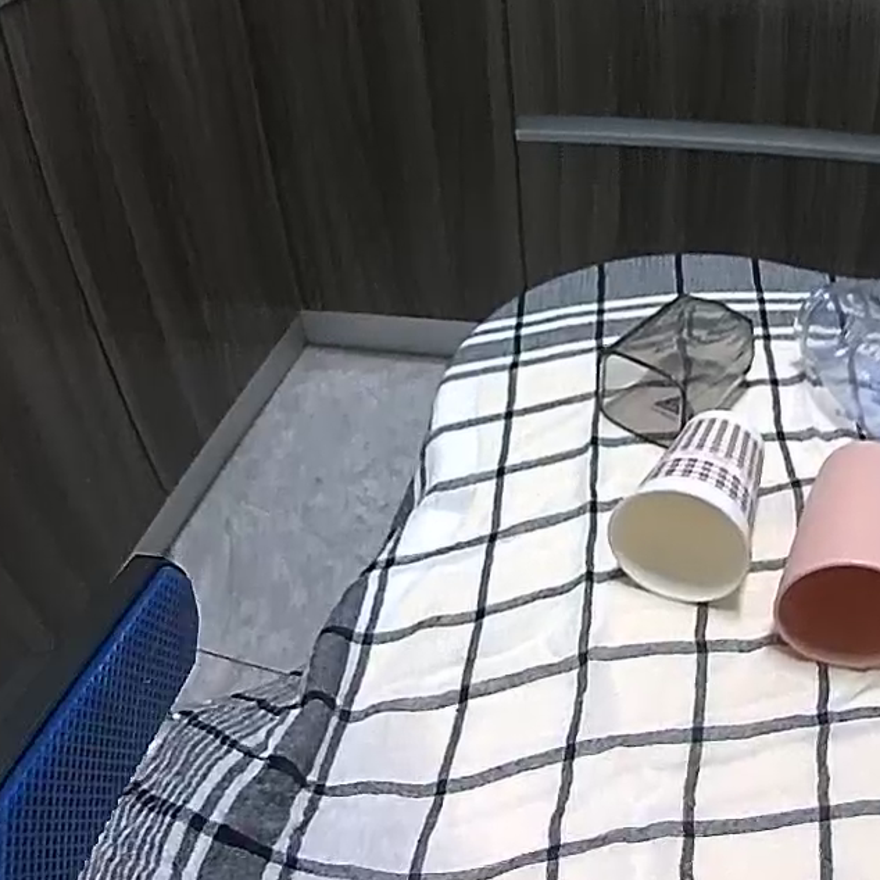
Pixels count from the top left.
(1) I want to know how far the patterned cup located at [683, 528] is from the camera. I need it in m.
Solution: approx. 0.413 meters
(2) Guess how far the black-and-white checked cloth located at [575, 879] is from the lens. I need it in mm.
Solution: approx. 305 millimeters
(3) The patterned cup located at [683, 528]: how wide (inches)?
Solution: approx. 2.5 inches
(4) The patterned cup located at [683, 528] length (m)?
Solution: approx. 0.101 meters
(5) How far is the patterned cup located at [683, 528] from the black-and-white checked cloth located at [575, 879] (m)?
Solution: approx. 0.180 meters
